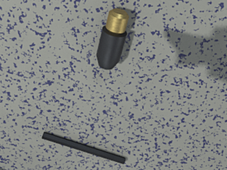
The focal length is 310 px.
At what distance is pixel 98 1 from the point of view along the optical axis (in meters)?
0.20

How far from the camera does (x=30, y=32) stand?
22.3cm

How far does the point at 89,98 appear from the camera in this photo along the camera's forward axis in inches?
9.89

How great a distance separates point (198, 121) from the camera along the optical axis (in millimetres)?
255

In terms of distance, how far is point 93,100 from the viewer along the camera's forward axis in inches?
9.92

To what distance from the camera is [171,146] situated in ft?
0.90

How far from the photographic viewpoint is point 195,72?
0.750ft

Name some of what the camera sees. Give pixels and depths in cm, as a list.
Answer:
- plug [112,39]: 20.1 cm
